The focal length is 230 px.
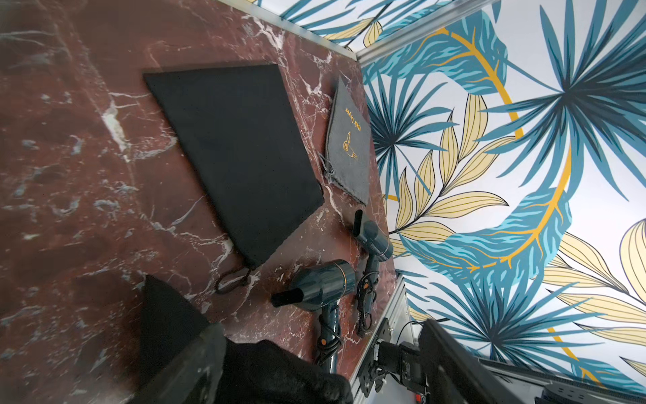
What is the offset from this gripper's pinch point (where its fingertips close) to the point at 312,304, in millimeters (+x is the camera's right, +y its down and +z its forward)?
(-16, 99, 253)

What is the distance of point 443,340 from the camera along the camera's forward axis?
0.259 feet

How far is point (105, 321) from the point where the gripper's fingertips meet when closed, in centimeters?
22.8

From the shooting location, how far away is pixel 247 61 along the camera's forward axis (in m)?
0.350

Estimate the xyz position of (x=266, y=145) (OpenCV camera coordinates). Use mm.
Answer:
(-88, -82, 358)

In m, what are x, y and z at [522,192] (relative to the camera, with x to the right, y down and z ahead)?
(0.538, -0.021, 0.608)

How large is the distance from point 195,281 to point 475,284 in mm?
816

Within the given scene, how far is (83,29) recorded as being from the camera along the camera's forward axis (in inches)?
8.06

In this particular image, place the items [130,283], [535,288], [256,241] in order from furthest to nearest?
[535,288] > [256,241] > [130,283]

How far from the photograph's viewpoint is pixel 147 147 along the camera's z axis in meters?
0.237

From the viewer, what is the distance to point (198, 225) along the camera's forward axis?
27.3cm

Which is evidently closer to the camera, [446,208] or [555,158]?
[555,158]

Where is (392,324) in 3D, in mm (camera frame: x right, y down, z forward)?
(230, 377, 737)

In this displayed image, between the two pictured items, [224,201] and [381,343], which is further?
[381,343]

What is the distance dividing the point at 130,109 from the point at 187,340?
217 millimetres

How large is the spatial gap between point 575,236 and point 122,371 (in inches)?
35.62

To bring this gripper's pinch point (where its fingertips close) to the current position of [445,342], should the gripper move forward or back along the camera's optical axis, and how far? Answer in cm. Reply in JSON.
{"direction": "back", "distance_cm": 1.7}

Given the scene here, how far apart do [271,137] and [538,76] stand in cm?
65.0

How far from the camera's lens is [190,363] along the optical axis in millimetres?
71

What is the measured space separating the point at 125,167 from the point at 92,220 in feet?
0.172

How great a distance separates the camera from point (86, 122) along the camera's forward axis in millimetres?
202

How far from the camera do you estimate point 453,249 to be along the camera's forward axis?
2.445 ft

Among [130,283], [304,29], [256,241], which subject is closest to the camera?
[130,283]

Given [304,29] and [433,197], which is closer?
[304,29]

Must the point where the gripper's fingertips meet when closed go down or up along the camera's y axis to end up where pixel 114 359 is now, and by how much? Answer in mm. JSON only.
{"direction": "down", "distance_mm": 84}

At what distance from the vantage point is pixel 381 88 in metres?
0.741

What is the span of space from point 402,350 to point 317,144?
1.705 ft
